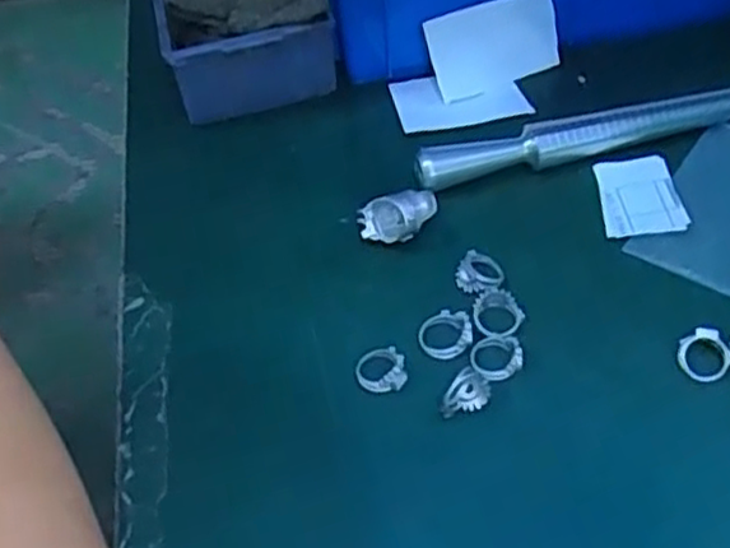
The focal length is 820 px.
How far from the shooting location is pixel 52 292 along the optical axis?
140.8 centimetres

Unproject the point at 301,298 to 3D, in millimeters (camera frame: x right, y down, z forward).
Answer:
(-30, 12, 390)

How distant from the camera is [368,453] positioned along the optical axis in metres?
0.339

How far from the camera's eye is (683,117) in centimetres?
42.8

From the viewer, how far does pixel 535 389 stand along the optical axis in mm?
347

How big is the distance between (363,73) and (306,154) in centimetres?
6.2

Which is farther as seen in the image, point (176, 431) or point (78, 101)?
point (78, 101)

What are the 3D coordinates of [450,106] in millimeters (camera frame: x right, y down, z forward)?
(48, -95, 465)

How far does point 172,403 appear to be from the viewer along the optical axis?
0.356 m

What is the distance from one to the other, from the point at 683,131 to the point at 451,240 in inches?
5.46

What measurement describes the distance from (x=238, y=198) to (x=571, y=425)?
0.703 feet

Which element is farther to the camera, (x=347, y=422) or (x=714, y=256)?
(x=714, y=256)

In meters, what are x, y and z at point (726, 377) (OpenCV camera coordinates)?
(0.150, 0.043, 0.342)

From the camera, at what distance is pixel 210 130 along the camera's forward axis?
48.3 cm

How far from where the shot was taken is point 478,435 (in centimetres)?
33.8

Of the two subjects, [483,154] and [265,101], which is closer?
[483,154]

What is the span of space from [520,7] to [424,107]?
7.5 centimetres

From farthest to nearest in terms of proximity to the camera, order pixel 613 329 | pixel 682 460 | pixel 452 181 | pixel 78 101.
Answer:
pixel 78 101
pixel 452 181
pixel 613 329
pixel 682 460

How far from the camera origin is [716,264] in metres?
0.379

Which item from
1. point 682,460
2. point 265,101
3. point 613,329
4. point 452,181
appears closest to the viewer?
point 682,460

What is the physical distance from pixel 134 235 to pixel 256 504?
17.3cm

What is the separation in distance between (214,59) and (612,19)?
0.787ft

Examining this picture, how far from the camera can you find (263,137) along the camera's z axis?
475 mm
